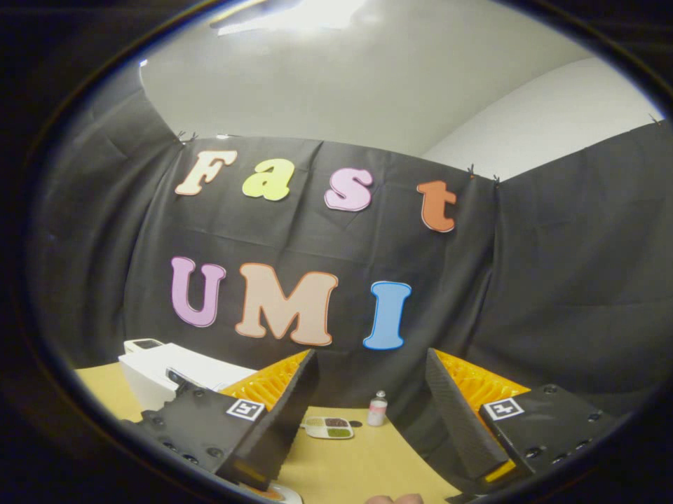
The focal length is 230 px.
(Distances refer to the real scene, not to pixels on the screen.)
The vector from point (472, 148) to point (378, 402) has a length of 1913 mm.
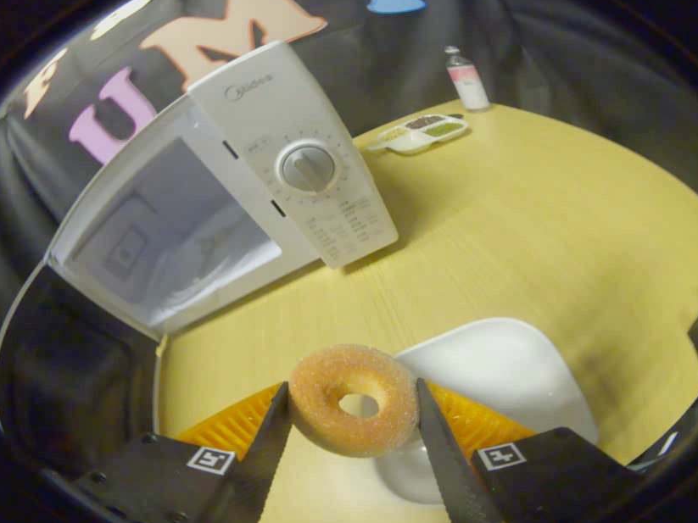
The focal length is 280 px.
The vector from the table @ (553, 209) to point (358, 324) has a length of 252 mm.
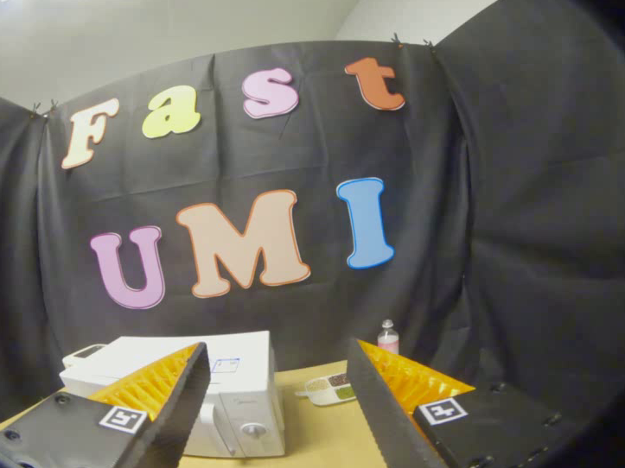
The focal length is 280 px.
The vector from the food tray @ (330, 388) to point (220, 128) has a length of 973 mm.
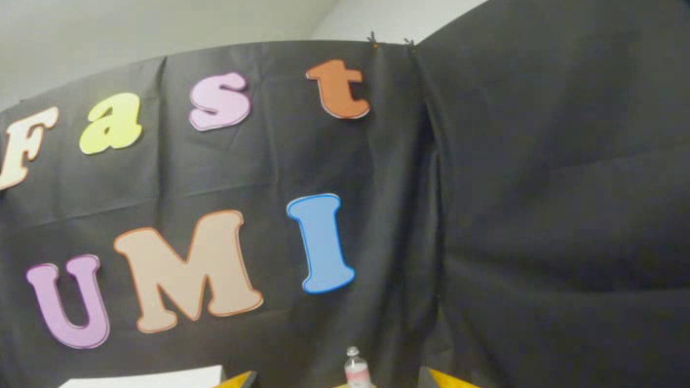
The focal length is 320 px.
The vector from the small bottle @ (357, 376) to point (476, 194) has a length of 678 mm.
